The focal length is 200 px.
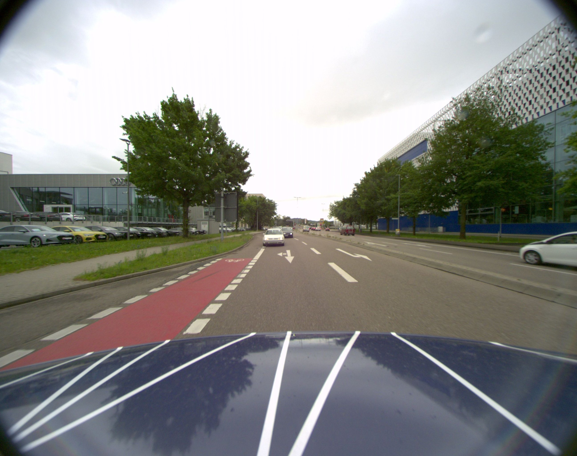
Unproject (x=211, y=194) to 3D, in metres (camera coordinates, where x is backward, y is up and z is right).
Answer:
(-21.82, 3.83, -8.41)

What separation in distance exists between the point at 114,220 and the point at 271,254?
39468mm

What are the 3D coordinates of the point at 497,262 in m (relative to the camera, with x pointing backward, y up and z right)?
(-9.60, -1.51, 9.83)

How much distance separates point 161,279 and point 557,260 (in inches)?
568

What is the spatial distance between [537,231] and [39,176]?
278 ft

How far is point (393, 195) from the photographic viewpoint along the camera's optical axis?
34.6 metres

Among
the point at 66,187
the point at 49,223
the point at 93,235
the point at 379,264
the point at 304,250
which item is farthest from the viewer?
the point at 66,187

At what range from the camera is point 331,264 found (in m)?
8.68

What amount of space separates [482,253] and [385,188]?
29.5 metres

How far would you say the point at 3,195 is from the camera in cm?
3901

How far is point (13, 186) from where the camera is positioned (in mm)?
39055

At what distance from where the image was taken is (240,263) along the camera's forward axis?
9739mm

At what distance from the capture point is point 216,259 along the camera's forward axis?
10.9 m

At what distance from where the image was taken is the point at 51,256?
374 inches

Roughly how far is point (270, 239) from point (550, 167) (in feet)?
96.2

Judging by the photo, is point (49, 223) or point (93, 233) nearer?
point (93, 233)

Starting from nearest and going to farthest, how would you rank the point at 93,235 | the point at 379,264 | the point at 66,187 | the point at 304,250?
the point at 379,264
the point at 304,250
the point at 93,235
the point at 66,187

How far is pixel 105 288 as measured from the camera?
5988 millimetres

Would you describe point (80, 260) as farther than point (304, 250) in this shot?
No

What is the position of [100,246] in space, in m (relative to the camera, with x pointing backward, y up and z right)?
(-13.30, -1.07, -12.38)

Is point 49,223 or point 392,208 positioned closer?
point 49,223

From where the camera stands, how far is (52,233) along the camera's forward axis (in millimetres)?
13220

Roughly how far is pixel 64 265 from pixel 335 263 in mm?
11312
